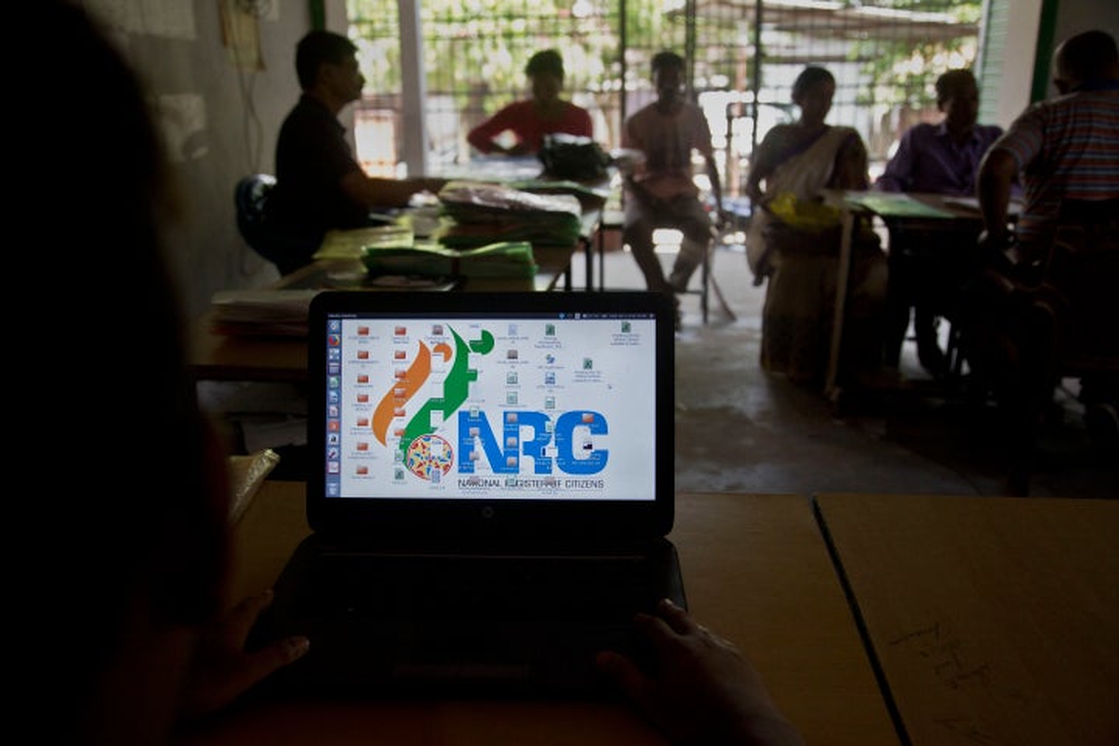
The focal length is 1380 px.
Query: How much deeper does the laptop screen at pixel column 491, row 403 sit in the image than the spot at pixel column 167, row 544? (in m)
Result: Roughly 0.35 m farther from the camera.
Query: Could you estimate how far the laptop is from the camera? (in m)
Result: The depth is 1.26 m.
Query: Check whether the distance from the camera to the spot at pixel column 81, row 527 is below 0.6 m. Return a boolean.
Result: False
